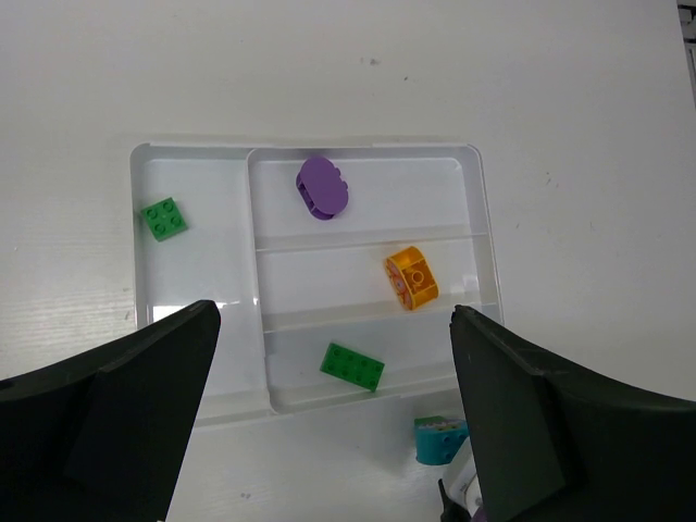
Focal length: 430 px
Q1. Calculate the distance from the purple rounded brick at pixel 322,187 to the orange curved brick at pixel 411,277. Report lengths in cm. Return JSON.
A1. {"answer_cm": 13.2}

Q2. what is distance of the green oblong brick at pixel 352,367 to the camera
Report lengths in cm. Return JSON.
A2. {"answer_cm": 45.2}

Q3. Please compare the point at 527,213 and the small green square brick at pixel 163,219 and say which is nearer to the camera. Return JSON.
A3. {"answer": "small green square brick at pixel 163,219"}

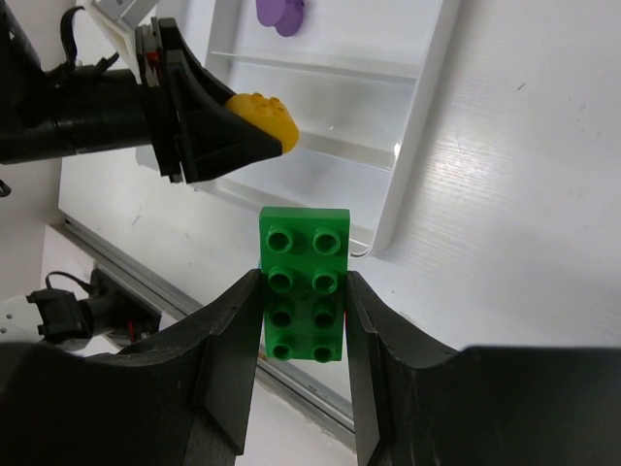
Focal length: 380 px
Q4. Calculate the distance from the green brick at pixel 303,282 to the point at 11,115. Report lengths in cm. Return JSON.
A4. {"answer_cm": 23.8}

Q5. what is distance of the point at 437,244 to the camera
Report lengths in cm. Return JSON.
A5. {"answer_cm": 34.7}

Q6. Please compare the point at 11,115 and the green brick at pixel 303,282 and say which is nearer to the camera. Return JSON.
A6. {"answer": "green brick at pixel 303,282"}

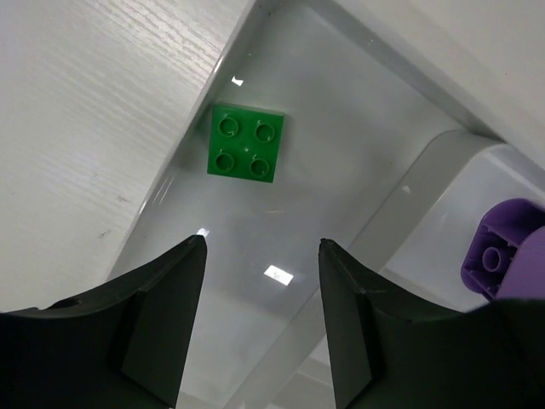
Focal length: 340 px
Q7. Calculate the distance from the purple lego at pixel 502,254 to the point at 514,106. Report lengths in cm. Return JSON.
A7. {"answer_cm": 7.6}

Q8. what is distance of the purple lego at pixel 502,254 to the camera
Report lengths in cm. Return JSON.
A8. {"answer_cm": 16.8}

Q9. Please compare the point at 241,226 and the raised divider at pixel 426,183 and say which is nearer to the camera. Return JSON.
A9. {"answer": "raised divider at pixel 426,183"}

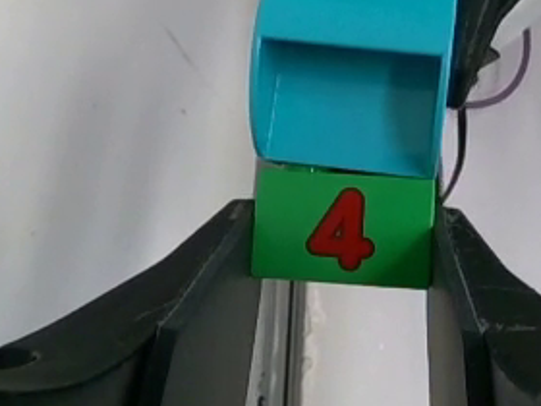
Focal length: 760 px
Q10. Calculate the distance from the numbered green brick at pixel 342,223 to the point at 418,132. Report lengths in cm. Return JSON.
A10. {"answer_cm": 2.0}

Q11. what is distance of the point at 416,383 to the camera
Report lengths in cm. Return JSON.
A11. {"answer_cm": 54.4}

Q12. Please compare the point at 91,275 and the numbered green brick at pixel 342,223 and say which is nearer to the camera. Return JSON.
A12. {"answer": "numbered green brick at pixel 342,223"}

